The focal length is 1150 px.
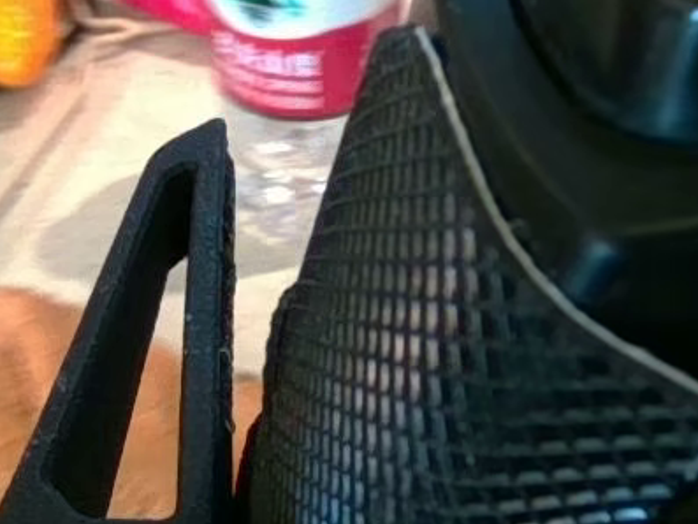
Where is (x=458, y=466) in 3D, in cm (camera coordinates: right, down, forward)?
(0.5, 1.1, 6.1)

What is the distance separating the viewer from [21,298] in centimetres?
31.3

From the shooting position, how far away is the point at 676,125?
0.05 metres

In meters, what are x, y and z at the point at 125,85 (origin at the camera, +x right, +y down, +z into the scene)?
(-0.094, -0.074, 0.474)

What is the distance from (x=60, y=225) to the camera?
416mm

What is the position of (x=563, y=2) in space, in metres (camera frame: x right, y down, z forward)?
(0.010, -0.013, 0.056)

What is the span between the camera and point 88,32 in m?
0.50

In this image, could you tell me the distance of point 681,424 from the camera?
0.06 m

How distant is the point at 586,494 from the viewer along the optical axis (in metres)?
0.06

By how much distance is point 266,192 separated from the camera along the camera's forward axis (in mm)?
391

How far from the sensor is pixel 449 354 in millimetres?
58

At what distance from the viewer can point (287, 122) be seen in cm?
36.3
